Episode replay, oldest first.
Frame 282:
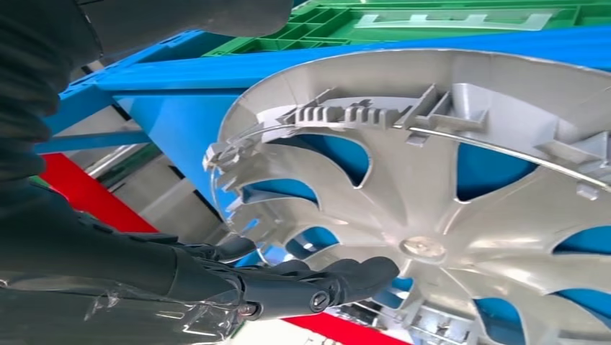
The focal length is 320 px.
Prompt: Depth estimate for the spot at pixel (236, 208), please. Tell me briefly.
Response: About 0.313 m.

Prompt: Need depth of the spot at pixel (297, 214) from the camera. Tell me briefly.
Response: Close to 0.333 m.

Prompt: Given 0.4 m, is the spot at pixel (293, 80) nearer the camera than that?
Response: yes

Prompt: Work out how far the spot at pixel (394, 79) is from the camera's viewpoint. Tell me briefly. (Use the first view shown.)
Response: I'd say 0.180 m.

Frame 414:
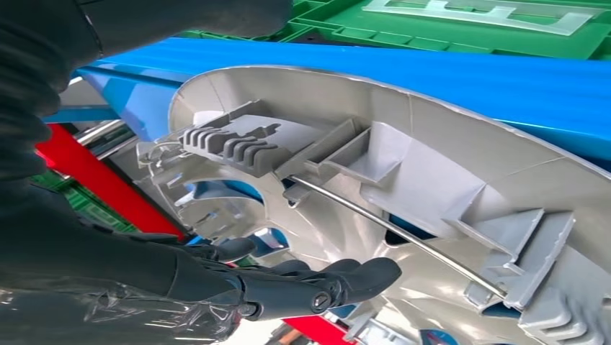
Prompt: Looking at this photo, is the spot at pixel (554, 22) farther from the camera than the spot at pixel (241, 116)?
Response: yes

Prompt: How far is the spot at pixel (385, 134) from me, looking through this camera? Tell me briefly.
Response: It's 0.132 m away.

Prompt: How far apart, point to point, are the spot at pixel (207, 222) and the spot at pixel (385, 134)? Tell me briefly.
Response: Around 0.233 m.

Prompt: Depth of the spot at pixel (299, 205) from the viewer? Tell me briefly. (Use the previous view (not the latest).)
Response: The spot at pixel (299, 205) sits about 0.318 m away.

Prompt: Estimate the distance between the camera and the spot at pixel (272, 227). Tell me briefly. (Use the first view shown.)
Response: The spot at pixel (272, 227) sits about 0.350 m away.

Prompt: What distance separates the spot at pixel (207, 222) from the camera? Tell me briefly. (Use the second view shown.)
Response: Looks like 0.316 m.

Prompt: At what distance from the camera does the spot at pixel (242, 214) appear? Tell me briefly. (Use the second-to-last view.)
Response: About 0.321 m from the camera.

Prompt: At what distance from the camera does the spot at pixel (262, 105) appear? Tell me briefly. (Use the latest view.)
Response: Roughly 0.171 m.

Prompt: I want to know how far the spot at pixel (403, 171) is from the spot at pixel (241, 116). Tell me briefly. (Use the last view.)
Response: Around 0.086 m.

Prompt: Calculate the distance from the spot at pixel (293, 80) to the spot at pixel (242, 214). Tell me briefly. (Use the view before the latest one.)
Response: 0.161 m

